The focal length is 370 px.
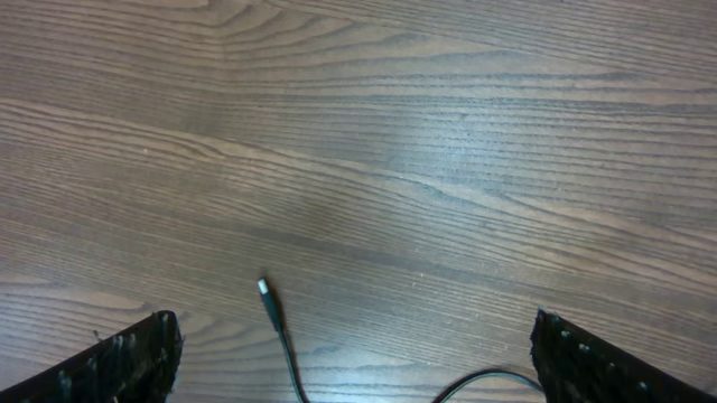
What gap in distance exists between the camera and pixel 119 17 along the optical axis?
32.5 centimetres

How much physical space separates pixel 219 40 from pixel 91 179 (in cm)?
17.4

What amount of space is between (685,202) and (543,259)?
12.6 cm

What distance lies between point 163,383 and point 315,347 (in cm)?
25.5

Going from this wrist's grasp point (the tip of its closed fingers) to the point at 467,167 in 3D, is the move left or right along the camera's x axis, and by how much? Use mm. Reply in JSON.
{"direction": "right", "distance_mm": 94}

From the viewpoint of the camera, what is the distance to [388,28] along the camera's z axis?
1.023ft

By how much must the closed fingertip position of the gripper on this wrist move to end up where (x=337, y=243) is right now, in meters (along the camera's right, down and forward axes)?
(-0.018, 0.002, 0.226)

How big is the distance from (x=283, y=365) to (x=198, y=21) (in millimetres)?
318

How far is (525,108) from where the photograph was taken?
308 mm

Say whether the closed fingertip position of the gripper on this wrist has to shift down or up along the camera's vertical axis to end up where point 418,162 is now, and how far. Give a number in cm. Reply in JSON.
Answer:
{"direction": "up", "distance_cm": 6.8}

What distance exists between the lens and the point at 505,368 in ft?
1.044

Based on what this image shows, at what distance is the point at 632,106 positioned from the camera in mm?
304

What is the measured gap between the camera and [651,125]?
0.995ft

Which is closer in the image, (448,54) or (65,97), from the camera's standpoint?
(448,54)

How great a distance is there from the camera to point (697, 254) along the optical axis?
1.002 feet

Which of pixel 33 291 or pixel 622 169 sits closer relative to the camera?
pixel 622 169

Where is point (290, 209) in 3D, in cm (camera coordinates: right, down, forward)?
(-6.1, 0.7, 32.3)

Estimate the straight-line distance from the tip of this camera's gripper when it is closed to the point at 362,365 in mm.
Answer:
256

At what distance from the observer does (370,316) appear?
1.059ft

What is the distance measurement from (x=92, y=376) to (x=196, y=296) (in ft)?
0.949

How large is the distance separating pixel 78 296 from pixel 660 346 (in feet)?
1.719

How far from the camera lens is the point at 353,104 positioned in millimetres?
316

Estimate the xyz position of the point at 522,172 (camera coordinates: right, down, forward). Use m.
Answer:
(0.139, -0.025, 0.311)

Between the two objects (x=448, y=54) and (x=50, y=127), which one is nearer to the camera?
(x=448, y=54)

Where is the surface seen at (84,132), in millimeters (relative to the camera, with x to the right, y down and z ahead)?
(-253, -64, 331)
